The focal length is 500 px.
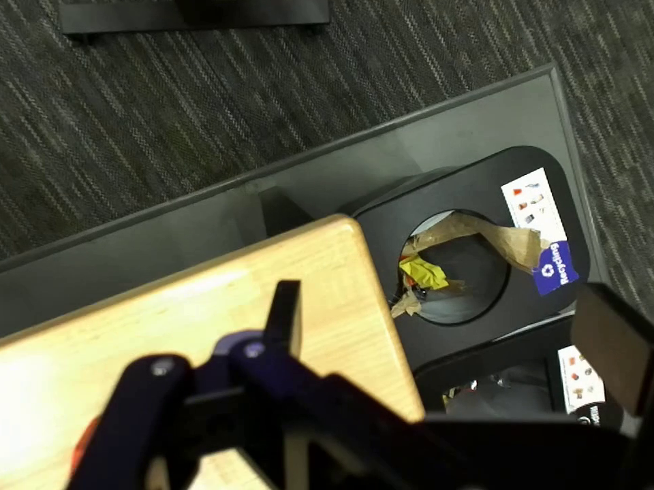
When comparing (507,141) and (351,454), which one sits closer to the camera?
(351,454)

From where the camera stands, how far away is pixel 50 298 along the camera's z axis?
4.092 ft

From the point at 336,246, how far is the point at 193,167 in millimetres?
1032

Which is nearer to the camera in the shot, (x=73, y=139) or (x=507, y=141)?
(x=73, y=139)

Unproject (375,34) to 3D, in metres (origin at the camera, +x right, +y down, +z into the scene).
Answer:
(0.125, -0.539, 1.273)

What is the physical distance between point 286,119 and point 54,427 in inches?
42.10

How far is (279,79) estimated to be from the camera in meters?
1.254

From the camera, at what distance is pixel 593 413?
2.931ft

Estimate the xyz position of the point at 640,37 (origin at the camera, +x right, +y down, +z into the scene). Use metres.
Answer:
(0.898, -0.596, 1.395)

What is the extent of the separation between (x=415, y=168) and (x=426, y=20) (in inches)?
15.02

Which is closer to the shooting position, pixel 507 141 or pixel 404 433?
pixel 404 433

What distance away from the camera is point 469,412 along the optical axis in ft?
3.587

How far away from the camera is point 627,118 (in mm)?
1424

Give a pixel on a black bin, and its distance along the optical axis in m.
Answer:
[477, 184], 0.797 m

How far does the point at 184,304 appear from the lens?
0.292 m

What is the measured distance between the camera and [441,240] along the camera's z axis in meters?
0.938

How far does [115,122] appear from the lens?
1213mm

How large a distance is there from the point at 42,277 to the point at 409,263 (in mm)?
895
